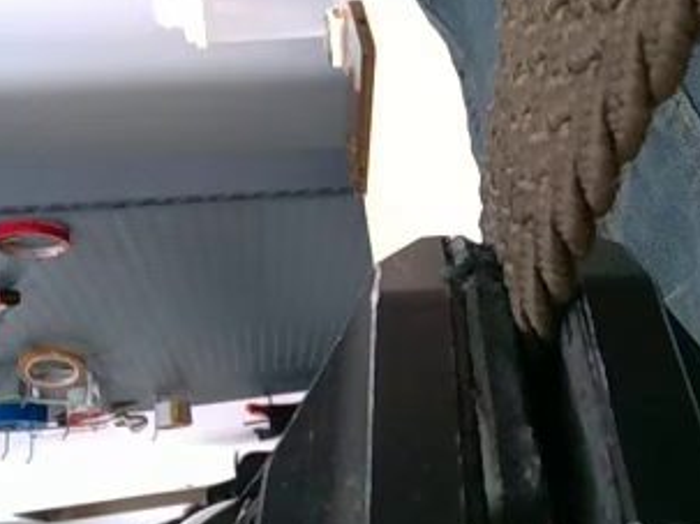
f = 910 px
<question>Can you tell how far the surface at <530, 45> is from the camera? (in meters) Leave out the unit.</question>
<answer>0.076</answer>
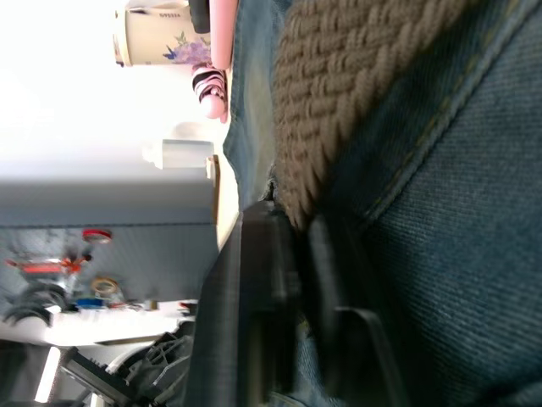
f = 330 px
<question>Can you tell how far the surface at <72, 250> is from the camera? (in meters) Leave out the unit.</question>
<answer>1.147</answer>
